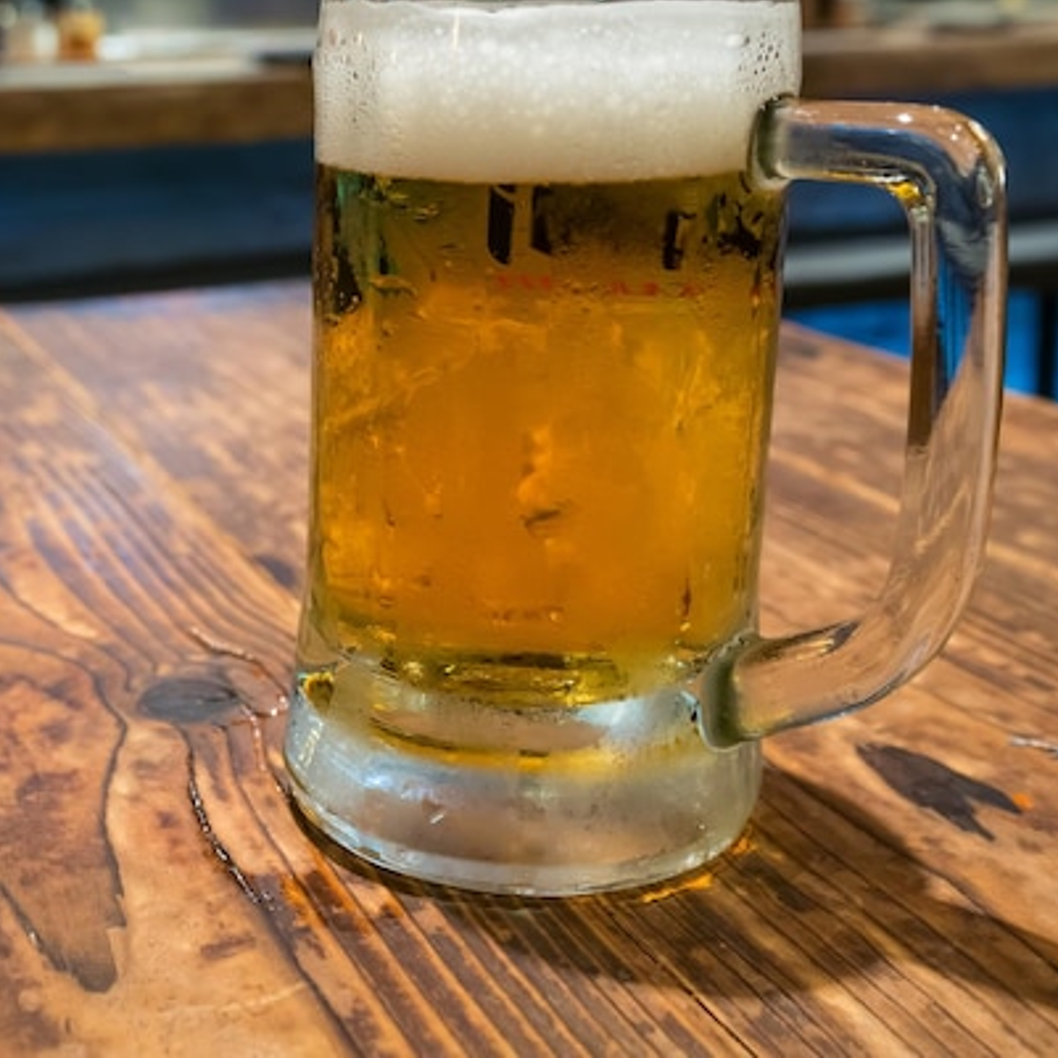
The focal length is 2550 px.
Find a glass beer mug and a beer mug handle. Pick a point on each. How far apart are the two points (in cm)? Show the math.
Glass beer mug: at (594, 418), depth ≈ 43.8 cm
Beer mug handle: at (935, 418), depth ≈ 42.9 cm
Offset in the image plane ≈ 5.7 cm
Depth offset = 43.8 - 42.9 = 0.9 cm
Total distance = √(offset in the image plane² + depth offset²) = √(5.7² + 0.9²) = 5.8 cm
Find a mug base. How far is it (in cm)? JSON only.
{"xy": [523, 795], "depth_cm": 44.3}
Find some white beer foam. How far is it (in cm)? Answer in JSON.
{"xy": [547, 88], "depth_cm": 43.2}
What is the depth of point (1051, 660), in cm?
54.2
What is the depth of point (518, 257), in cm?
43.3
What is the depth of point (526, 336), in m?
0.435
